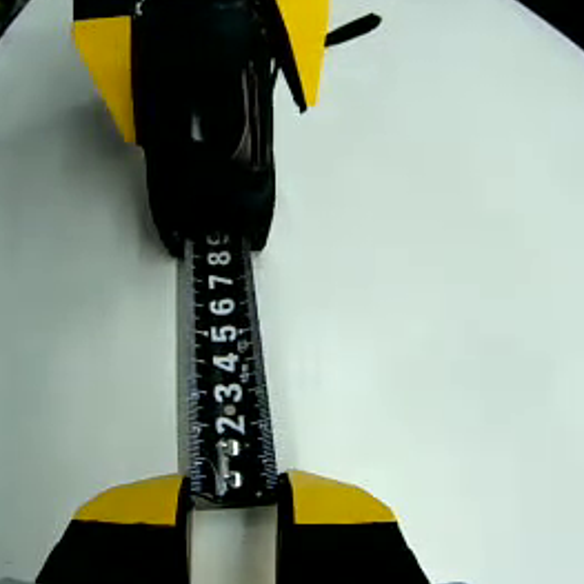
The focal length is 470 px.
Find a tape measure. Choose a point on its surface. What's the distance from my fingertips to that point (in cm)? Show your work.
Where the fingertips would meet: at (251, 458), depth ≈ 12.5 cm
Tape measure: at (234, 469), depth ≈ 11.7 cm
Forward = object depth − fingertip depth = 11.7 − 12.5 = -0.8 cm
Right of the fingertips ≈ -0.5 cm
Down from the fingertips ≈ -0.1 cm
Total distance = √(forward² + right² + down²) = √((-0.8)² + (-0.5)² + (-0.1)²) = 0.9 cm
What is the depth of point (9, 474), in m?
0.126
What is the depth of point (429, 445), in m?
0.129
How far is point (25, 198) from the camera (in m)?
0.208
